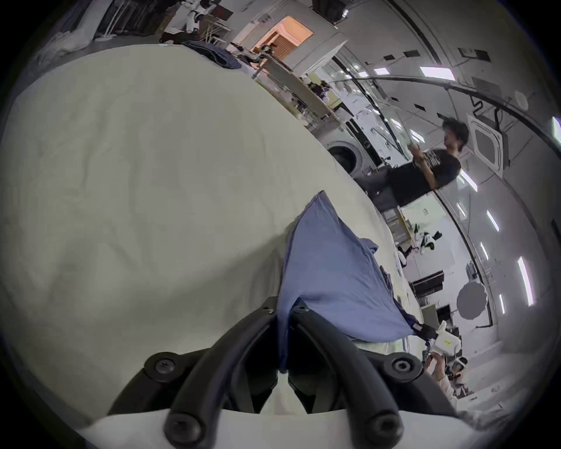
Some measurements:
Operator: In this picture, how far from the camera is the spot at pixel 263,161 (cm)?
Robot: 33.2 cm
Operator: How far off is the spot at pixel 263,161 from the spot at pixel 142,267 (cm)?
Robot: 29.1 cm
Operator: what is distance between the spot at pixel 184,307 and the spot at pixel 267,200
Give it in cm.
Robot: 21.2 cm
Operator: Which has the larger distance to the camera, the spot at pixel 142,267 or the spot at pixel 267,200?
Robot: the spot at pixel 267,200
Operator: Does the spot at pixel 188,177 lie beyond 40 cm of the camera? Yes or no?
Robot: no
